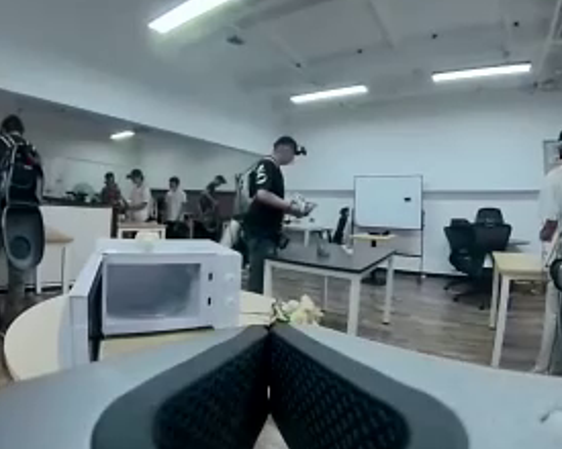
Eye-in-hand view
From where the camera stands, is the spot at column 321, row 113 or the spot at column 499, row 227 closer?

The spot at column 499, row 227.

Which one is less deep in the scene, the spot at column 352, row 307 or the spot at column 56, row 164?

The spot at column 352, row 307.

please estimate depth for the spot at column 152, row 41
In m, please.

3.77 m.

